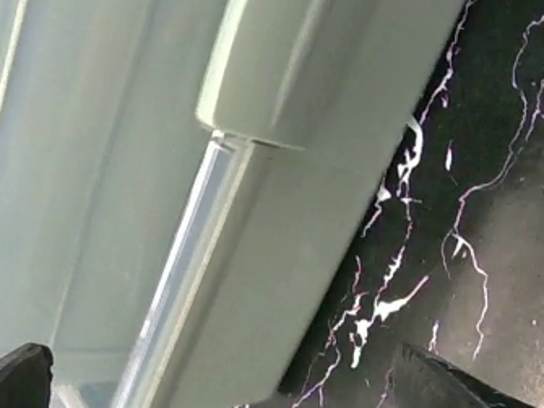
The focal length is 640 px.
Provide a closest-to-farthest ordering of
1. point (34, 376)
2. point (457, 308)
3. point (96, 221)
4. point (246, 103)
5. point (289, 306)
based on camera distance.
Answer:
point (34, 376) < point (246, 103) < point (96, 221) < point (457, 308) < point (289, 306)

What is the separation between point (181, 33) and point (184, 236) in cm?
7.8

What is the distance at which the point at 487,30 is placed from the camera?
30.7cm

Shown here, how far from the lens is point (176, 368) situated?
0.273m

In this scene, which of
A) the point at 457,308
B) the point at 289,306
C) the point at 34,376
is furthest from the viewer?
the point at 289,306

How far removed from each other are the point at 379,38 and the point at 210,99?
3.80 inches

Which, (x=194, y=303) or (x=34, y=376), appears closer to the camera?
(x=34, y=376)

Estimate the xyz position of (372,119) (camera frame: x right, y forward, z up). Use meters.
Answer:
(0.046, 0.307, 0.039)

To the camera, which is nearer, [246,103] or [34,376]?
[34,376]

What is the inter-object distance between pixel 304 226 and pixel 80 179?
4.41 inches

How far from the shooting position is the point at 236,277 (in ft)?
0.939

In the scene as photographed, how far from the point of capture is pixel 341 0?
24.8 centimetres

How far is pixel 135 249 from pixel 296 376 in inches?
5.60

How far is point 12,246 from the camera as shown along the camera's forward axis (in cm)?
23.5

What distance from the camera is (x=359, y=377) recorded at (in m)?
0.330

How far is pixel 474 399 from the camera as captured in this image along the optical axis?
106mm

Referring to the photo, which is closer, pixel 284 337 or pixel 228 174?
pixel 228 174

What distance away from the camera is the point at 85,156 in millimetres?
243

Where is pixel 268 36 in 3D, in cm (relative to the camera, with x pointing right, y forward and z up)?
(-0.2, 22.4, 5.6)

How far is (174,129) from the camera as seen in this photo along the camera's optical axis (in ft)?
0.855

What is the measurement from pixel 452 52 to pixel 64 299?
21.3cm

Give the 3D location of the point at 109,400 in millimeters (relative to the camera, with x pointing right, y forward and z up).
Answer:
(-72, 271, -87)

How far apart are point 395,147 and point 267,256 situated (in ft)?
0.294
